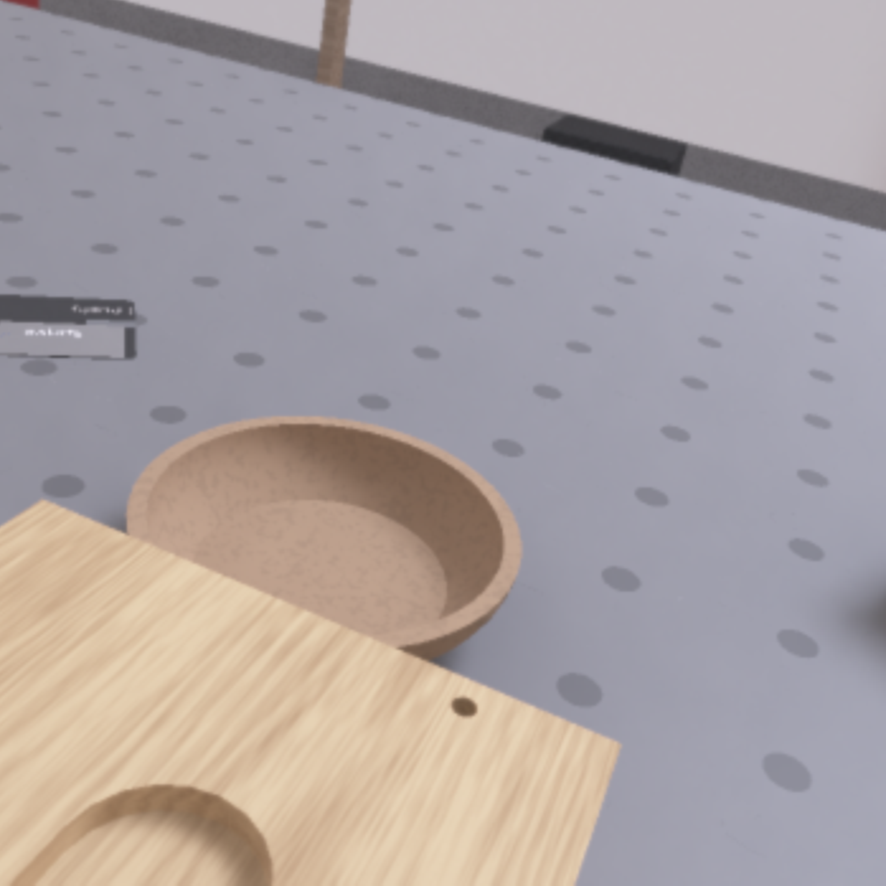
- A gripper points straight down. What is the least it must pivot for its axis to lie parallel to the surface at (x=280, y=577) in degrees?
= 90
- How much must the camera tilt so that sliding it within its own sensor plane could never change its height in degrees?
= 60
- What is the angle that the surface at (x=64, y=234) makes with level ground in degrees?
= 0
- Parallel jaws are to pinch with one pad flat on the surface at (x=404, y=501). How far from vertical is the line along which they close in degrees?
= 46
